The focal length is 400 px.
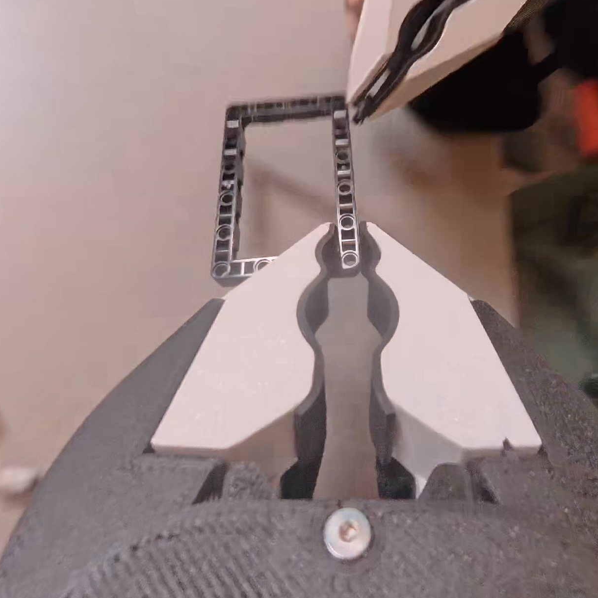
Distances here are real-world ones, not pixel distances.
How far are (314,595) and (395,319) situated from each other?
0.054 metres

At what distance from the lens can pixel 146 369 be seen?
0.276ft

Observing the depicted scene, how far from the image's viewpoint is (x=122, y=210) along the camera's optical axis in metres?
0.175

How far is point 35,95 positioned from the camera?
16.8 cm

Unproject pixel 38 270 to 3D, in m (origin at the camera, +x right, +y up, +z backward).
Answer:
(-0.094, 0.012, -0.161)

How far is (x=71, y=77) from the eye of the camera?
174 mm

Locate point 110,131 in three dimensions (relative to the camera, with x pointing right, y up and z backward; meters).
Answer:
(-0.079, 0.074, -0.178)

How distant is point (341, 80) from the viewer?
0.772ft

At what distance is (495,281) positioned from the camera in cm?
26.9

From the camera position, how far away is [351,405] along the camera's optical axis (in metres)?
0.206

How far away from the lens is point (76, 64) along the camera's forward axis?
0.176m

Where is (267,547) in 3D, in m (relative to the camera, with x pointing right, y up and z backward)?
(-0.003, -0.030, -0.053)

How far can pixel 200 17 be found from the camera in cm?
20.3
